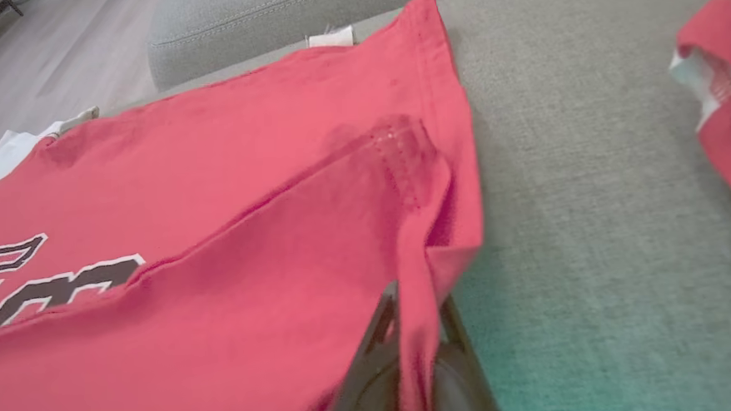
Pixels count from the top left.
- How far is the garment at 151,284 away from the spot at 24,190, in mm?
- 194 millimetres
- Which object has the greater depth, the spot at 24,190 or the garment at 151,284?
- The spot at 24,190
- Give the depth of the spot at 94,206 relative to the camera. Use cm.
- 23.0 centimetres
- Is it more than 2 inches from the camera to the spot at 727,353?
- Yes
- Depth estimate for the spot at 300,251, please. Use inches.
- 5.1 inches
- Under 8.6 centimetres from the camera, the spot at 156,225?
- No
